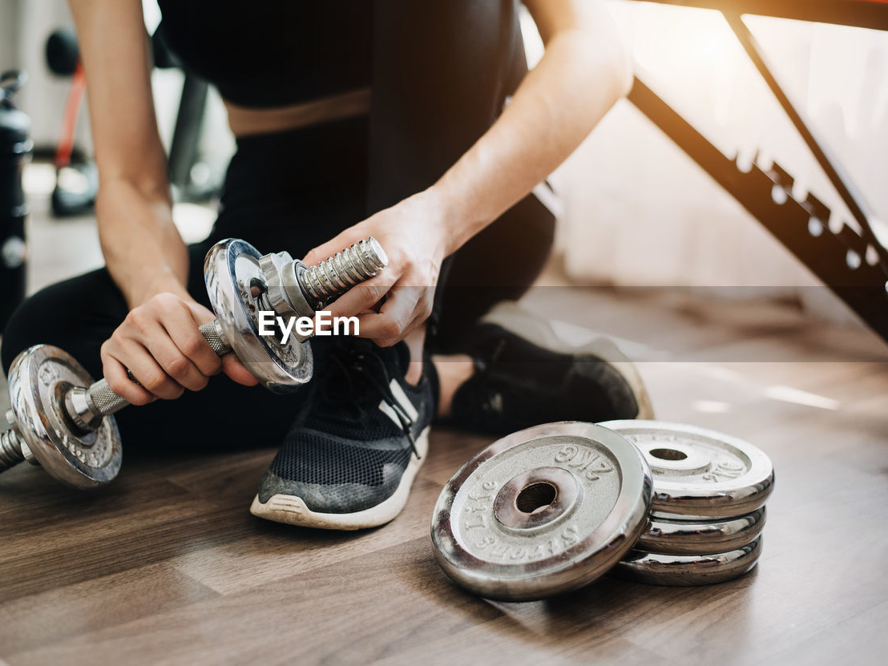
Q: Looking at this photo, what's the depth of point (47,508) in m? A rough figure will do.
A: 1.05 metres
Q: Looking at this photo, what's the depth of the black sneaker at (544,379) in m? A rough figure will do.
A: 1.21 metres
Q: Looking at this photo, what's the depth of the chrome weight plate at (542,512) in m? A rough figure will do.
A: 0.95 metres
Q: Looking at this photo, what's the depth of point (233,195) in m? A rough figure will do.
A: 1.25 metres
